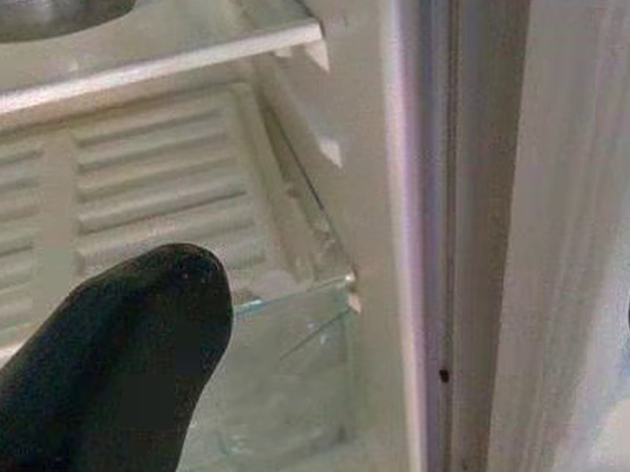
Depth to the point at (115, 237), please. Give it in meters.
About 0.439 meters.
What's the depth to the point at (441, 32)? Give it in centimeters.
Estimated at 24.7 centimeters.
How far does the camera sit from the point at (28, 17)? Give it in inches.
It's roughly 14.0 inches from the lens.
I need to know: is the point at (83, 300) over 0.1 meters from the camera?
Nope.
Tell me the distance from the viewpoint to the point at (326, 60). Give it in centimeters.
Roughly 34.4 centimeters from the viewpoint.
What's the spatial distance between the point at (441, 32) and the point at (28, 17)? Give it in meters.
That's roughly 0.222 meters.
